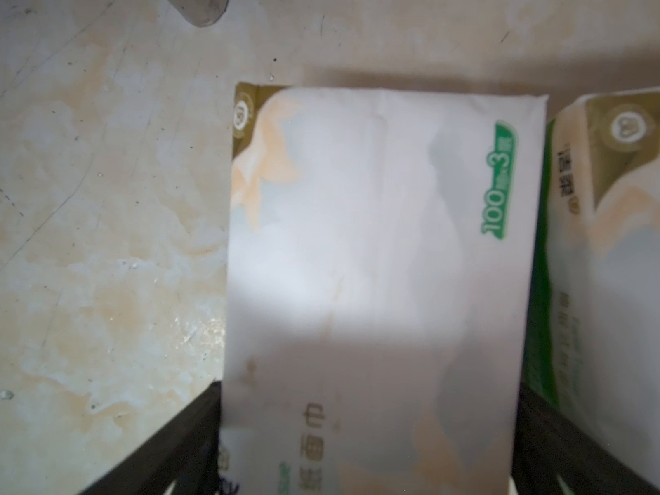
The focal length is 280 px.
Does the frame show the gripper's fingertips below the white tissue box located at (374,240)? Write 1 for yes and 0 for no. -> 1
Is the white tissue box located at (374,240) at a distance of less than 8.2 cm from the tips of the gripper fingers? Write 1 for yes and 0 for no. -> 1
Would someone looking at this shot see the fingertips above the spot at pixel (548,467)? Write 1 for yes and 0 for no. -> 1
